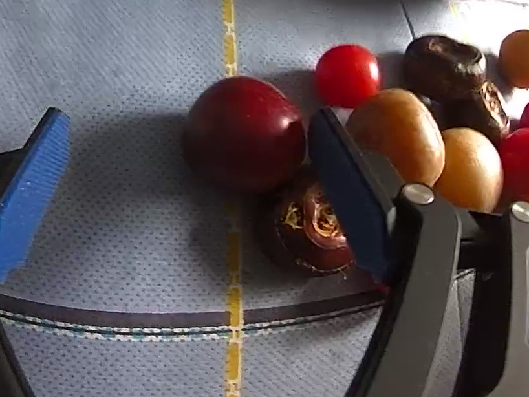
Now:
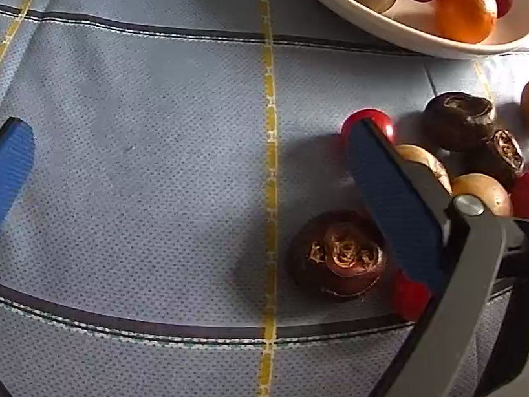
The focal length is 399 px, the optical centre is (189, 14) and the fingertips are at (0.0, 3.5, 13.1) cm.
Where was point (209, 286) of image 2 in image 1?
[160, 262]
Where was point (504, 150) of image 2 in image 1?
[491, 105]
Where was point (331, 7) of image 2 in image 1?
out of view
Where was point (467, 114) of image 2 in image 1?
[457, 60]
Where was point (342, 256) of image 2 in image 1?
[323, 222]
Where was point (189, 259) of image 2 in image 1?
[133, 229]
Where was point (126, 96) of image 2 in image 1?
[54, 18]
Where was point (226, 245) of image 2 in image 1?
[178, 209]
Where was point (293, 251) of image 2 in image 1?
[263, 215]
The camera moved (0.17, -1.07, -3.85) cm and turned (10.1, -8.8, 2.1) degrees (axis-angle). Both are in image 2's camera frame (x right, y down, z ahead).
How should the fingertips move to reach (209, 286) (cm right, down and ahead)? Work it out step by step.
In image 1: (160, 262)
Lens distortion: too large to triangulate
Estimated depth ≈ 13.6 cm
Right of the camera ≈ 0.9 cm
Down from the camera ≈ 11.2 cm
Offset = (right, down, depth) - fingertips = (0.9, 11.2, 13.6) - (0.0, 3.5, 13.1) = (0.9, 7.7, 0.5) cm
Between the fingers? no
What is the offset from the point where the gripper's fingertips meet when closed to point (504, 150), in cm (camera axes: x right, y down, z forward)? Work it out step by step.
In image 1: (491, 105)
Lens distortion: too large to triangulate
Estimated depth ≈ 15.5 cm
Right of the camera ≈ 17.0 cm
Down from the camera ≈ 7.4 cm
Offset = (right, down, depth) - fingertips = (17.0, 7.4, 15.5) - (0.0, 3.5, 13.1) = (17.0, 3.9, 2.4) cm
Between the fingers? no
